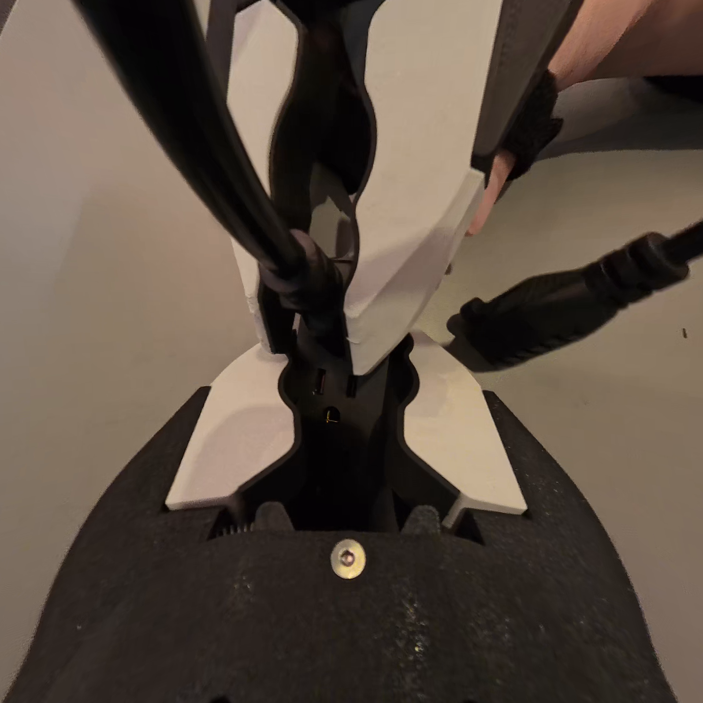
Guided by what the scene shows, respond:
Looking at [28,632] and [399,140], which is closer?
[399,140]

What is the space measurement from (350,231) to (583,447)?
150 millimetres

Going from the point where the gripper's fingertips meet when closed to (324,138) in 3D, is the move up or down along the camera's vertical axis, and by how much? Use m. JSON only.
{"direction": "up", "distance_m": 0.054}

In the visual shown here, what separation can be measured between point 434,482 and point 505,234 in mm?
138

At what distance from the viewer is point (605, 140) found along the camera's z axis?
157mm

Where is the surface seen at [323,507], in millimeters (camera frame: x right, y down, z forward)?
(-13, 70, 133)

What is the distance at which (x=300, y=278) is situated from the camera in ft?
0.225

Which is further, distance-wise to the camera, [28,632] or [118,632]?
[28,632]

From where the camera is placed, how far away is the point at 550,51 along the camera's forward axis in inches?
2.11

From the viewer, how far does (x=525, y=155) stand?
10.6 centimetres

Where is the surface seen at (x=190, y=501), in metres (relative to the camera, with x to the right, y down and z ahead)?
(-0.033, 0.031, 0.061)

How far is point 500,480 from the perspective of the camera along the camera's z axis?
6.6cm

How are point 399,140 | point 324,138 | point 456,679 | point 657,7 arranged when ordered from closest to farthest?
point 456,679, point 399,140, point 324,138, point 657,7

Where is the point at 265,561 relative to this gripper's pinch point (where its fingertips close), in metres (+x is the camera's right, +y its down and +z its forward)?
(-0.013, 0.043, -0.095)

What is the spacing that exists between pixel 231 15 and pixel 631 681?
16.1 centimetres

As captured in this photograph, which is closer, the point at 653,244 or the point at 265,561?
the point at 265,561

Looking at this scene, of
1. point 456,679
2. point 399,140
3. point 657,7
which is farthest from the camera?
point 657,7

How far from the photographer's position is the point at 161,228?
6.37 inches

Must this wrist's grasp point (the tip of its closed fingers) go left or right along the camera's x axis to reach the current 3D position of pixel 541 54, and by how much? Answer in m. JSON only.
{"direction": "right", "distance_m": 0.034}

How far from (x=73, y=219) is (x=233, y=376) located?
16.0cm

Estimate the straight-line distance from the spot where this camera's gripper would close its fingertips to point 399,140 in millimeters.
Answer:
89

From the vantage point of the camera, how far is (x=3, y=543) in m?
0.137

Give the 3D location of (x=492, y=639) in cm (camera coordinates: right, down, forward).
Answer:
(2.0, 4.0, 4.1)

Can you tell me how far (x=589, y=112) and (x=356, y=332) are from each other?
0.199m

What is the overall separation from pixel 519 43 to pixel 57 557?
23.7 centimetres

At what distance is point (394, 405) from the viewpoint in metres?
0.137

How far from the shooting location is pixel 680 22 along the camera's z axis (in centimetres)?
11.7
